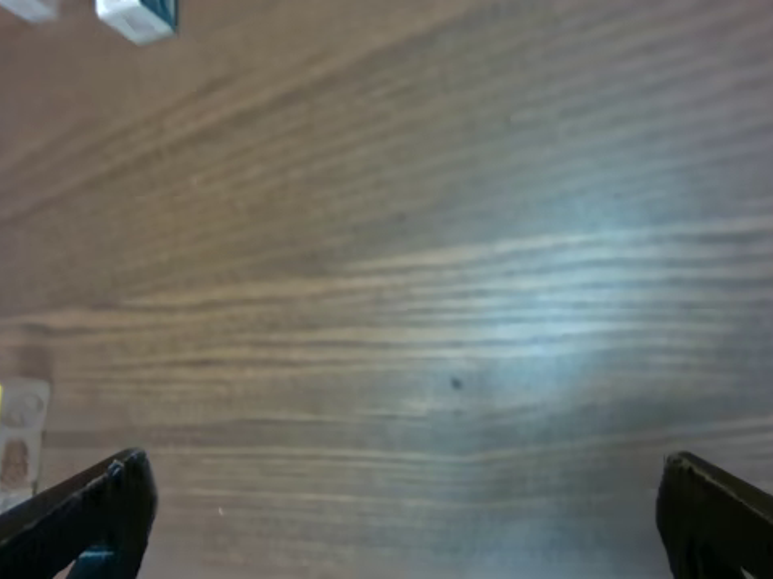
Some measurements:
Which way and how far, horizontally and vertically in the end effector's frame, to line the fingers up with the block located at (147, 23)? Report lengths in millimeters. 151 millimeters to the left and 86 millimeters up
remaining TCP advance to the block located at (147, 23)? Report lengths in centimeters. 26.6 centimeters
